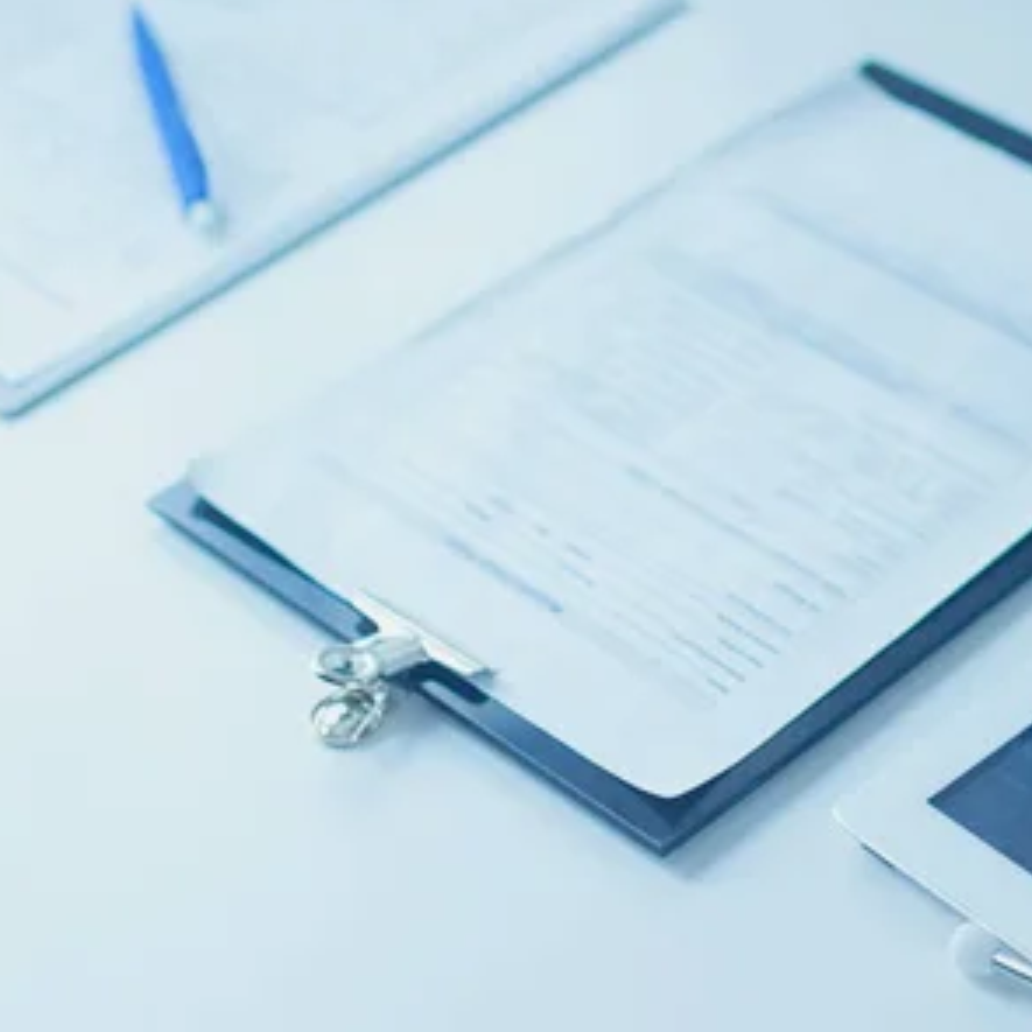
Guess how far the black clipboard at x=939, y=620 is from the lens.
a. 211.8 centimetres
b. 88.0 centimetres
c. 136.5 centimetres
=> c.
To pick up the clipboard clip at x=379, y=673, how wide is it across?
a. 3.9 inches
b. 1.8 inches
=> b.
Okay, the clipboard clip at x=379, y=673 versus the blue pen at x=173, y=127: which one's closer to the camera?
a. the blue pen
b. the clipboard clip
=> b.
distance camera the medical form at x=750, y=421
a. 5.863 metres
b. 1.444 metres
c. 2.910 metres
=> b.
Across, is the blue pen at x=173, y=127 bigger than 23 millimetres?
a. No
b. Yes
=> a.
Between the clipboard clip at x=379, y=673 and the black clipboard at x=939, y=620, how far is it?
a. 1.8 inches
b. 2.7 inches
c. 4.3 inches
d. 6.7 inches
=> d.
